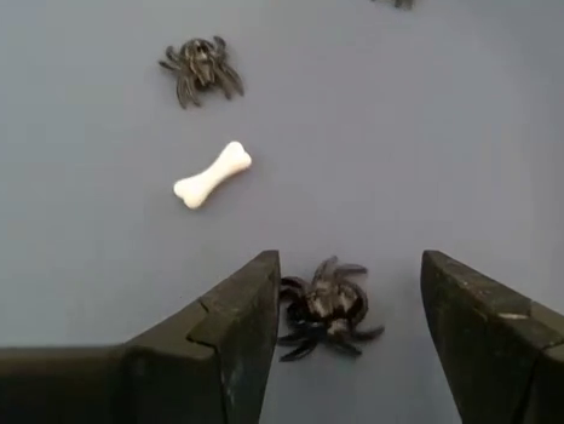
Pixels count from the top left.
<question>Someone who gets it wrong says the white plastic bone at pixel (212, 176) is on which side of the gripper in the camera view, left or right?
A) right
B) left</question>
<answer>A)</answer>
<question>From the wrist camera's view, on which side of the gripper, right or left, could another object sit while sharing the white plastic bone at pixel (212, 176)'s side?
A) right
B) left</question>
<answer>B)</answer>
